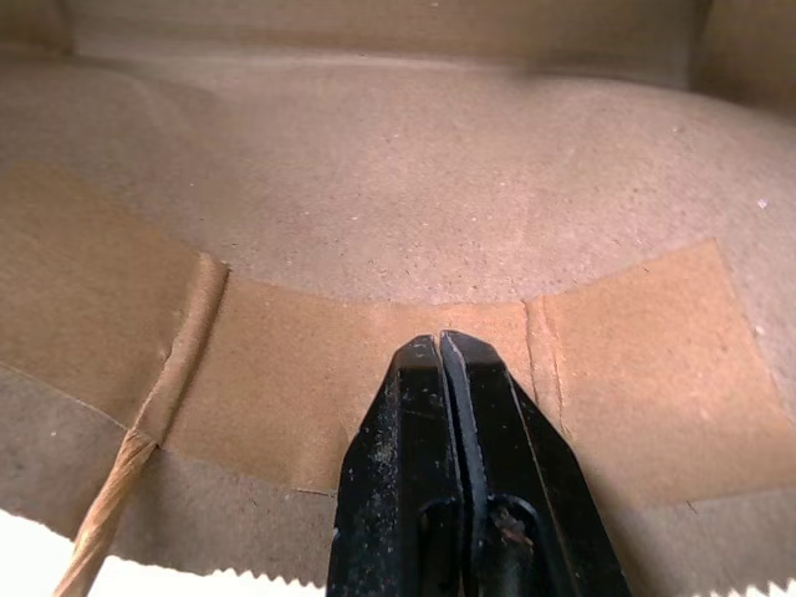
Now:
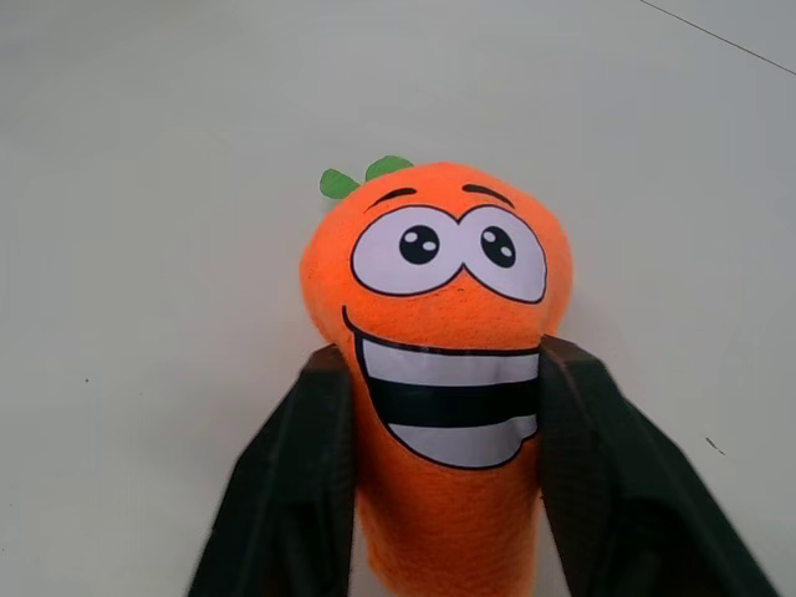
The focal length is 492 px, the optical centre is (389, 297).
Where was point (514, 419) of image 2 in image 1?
moved
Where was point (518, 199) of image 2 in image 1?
out of view
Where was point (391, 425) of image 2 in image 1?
moved
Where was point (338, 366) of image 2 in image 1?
on the gripper
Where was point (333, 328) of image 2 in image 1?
moved
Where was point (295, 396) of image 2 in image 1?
on the gripper
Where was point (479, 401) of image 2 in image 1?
moved
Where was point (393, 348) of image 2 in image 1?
moved
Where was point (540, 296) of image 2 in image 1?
out of view
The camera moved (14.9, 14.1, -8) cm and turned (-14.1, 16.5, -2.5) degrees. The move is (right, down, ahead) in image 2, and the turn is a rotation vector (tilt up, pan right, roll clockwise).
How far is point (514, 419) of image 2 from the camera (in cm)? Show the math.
In image 1: it moved, so can't triangulate
Estimated depth ≈ 8.0 cm
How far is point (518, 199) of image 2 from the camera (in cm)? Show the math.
In image 1: out of view, so can't triangulate
Estimated depth ≈ 10.2 cm
